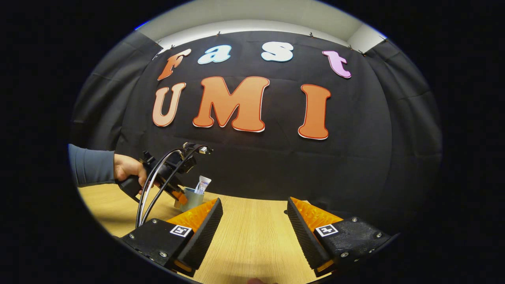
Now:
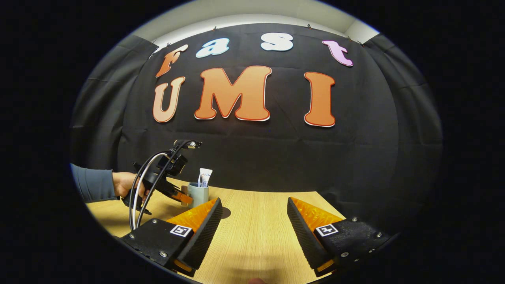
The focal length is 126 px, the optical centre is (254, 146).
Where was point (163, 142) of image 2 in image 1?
[160, 145]
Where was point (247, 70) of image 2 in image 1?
[246, 81]
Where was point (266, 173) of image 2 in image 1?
[258, 181]
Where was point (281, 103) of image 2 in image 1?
[277, 115]
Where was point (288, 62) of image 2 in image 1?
[286, 73]
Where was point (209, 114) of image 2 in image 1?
[207, 123]
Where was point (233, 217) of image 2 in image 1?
[224, 222]
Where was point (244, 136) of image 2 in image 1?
[239, 146]
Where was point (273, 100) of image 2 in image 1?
[269, 112]
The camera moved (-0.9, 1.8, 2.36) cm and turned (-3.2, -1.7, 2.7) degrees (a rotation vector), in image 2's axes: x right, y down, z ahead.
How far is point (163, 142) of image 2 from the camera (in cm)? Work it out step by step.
Same point in image 1: (160, 145)
Lens distortion: too large to triangulate
Depth: about 62.0 cm
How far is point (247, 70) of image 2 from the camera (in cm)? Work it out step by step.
Same point in image 1: (246, 81)
Lens distortion: too large to triangulate
Depth: about 49.3 cm
